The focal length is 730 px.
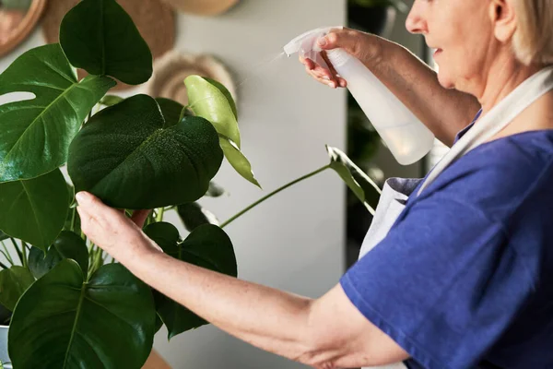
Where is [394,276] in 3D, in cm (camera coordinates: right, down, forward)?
(12, 9, 73)

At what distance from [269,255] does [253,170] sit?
28 centimetres

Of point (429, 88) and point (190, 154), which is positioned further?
point (429, 88)

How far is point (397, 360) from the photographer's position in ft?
2.51

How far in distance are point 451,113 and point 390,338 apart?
0.58 m

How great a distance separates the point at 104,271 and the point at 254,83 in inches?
51.9

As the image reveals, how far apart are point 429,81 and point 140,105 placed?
484 millimetres

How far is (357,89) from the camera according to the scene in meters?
1.24

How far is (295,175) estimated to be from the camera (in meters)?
2.36

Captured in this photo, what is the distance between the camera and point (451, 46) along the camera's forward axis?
819mm

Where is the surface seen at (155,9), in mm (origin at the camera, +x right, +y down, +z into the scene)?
(-358, -516, 2166)

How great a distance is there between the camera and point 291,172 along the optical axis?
2.35m

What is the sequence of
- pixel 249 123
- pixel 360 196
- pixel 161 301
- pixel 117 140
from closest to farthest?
1. pixel 117 140
2. pixel 161 301
3. pixel 360 196
4. pixel 249 123

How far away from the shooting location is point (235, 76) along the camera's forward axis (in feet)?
7.45

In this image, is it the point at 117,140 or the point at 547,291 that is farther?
the point at 117,140

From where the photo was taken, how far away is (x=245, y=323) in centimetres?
80

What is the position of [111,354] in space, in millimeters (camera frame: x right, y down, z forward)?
(-245, 253, 1089)

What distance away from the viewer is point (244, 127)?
2.29 m

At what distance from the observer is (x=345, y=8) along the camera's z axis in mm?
2342

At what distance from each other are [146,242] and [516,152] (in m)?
0.44

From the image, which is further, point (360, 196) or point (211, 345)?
point (211, 345)

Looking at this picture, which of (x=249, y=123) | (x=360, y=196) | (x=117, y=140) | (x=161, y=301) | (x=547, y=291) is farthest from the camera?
(x=249, y=123)

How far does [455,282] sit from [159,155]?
1.49 feet
